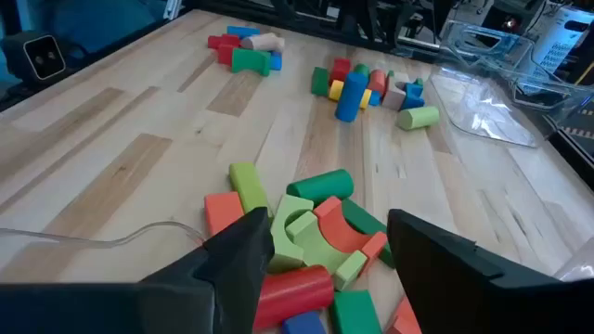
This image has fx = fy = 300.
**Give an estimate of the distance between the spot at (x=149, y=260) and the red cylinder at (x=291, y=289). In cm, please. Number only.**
11.2

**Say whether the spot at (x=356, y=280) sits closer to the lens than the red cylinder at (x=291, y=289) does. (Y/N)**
N.

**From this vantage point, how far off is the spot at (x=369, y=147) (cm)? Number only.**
39.4

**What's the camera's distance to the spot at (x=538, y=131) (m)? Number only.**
0.524

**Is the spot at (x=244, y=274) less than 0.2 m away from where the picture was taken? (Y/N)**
Y.

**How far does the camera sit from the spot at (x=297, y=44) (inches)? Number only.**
25.1

